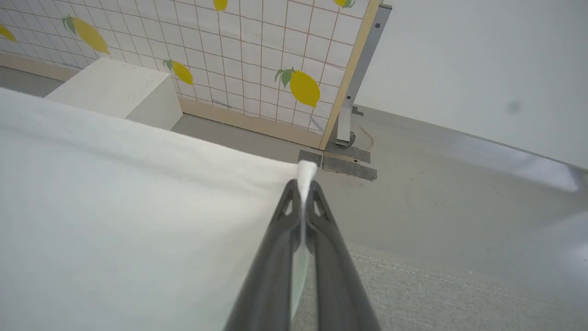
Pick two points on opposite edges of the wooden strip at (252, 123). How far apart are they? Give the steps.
Actual size ≈ 45.6 cm
Opposite edges: (180, 104), (320, 141)
Apparent size = sqrt((320 - 180)^2 + (141 - 104)^2) = 145 px
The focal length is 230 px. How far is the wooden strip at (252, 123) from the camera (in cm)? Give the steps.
Depth = focal length * actual size / apparent size = 230 * 45.6 / 145 = 72.3 cm
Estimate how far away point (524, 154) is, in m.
0.844
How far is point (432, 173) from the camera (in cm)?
73.2
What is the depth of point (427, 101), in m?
0.699
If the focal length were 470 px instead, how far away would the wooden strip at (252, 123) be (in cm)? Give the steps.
Depth = focal length * actual size / apparent size = 470 * 45.6 / 145 = 147.8 cm
